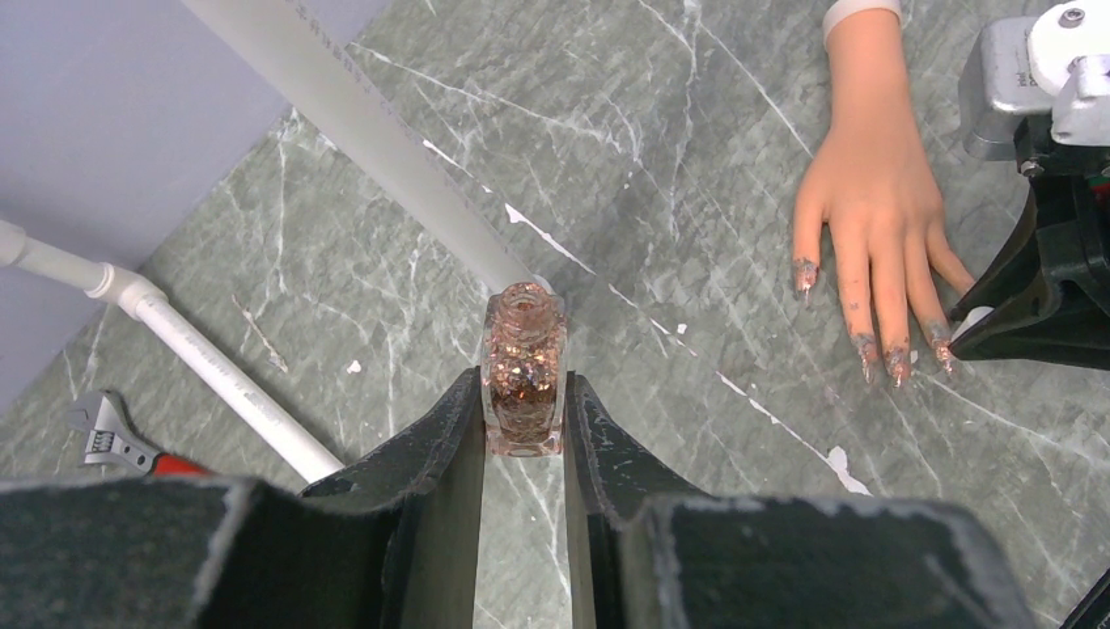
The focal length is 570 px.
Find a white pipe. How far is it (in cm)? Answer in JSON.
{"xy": [271, 32], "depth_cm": 15.8}
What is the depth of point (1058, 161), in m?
0.168
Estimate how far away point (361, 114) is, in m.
0.195
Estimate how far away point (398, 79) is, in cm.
53.6
